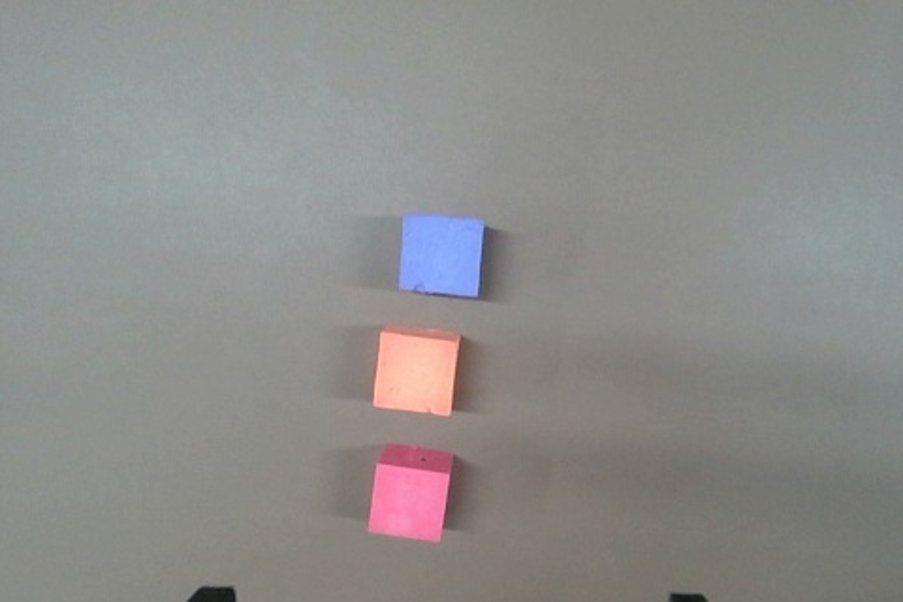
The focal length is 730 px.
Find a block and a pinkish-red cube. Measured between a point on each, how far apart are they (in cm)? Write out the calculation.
Block: pixel (441, 247), depth ≈ 56.1 cm
Pinkish-red cube: pixel (411, 484), depth ≈ 59.0 cm
Difference in the image plane ≈ 18.9 cm
Depth difference = 59.0 - 56.1 = 2.9 cm
Distance = sqrt(difference in the image plane^2 + depth difference^2) = sqrt(18.9^2 + 2.9^2) = 19.1 cm
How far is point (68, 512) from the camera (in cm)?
64.4
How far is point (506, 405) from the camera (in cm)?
64.1
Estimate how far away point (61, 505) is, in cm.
64.3
